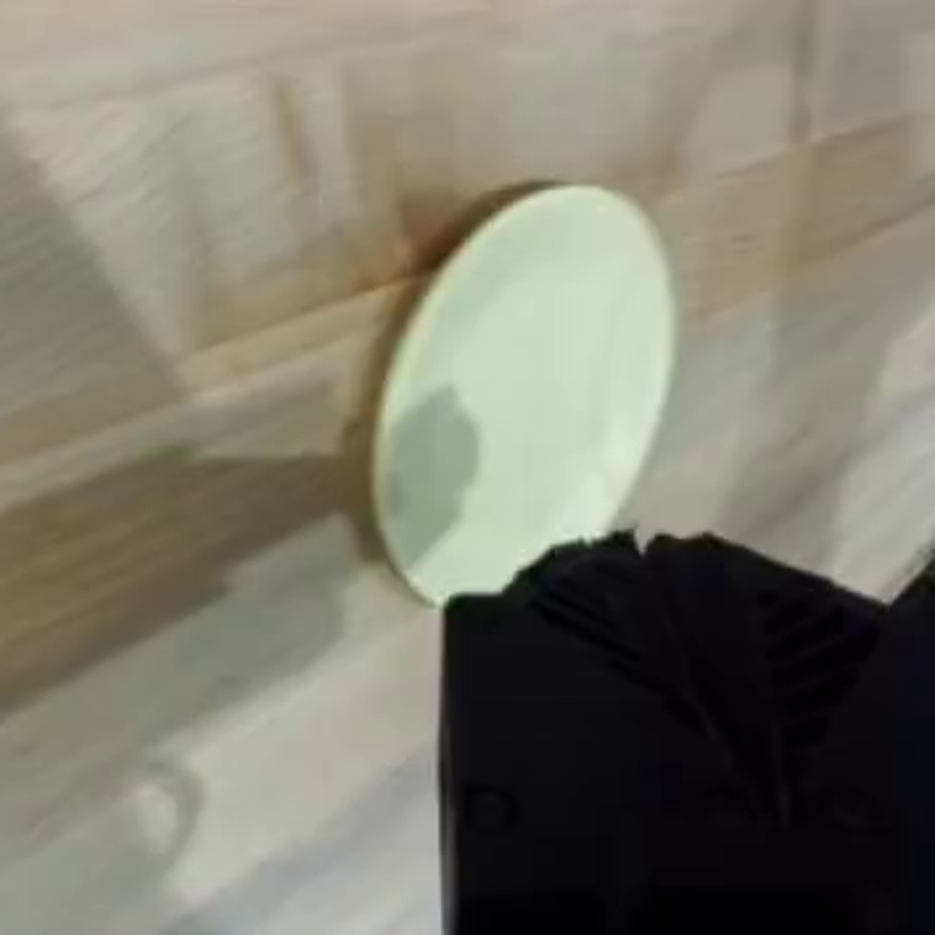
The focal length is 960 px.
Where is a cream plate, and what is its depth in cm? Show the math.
Location: (526, 384)
Opposite edges: (440, 604), (594, 185)
Span in pixels = sqrt((594 - 440)^2 + (604 - 185)^2) = 446 px
True span: about 11.5 cm
Distance from the camera = focal length * true span / span in pixels = 960 * 11.5 / 446 = 24.8 cm
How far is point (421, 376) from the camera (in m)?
0.225
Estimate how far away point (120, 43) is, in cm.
15.4
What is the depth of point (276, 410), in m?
0.202
